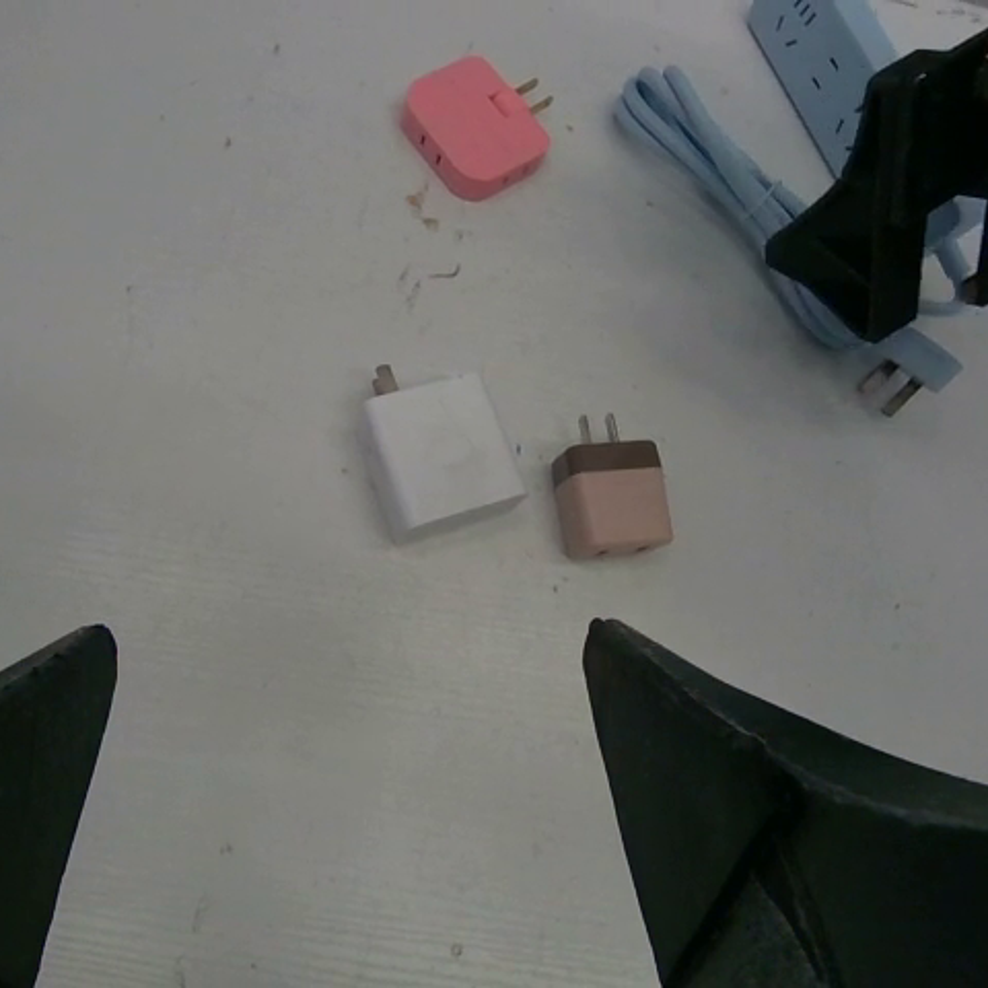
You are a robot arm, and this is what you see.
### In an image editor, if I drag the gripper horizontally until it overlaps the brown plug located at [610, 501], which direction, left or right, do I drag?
Right

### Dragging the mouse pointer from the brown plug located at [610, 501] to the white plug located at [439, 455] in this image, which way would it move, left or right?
Left

